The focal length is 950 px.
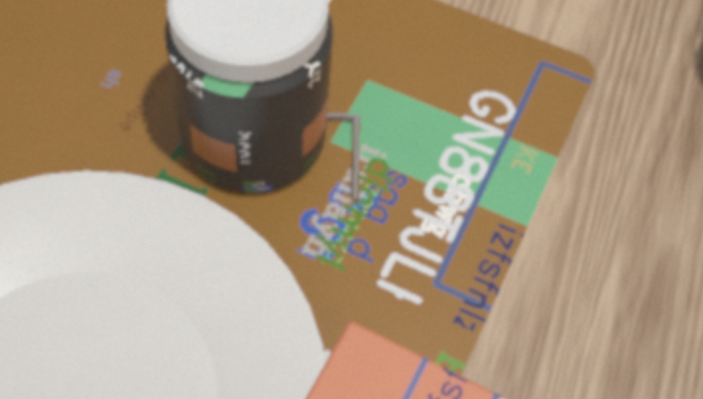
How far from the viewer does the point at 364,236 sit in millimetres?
470

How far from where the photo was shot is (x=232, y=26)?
399 millimetres

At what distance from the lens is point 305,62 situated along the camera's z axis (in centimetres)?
40.8

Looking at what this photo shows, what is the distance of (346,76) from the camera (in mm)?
521

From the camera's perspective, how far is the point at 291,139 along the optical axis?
0.44 metres
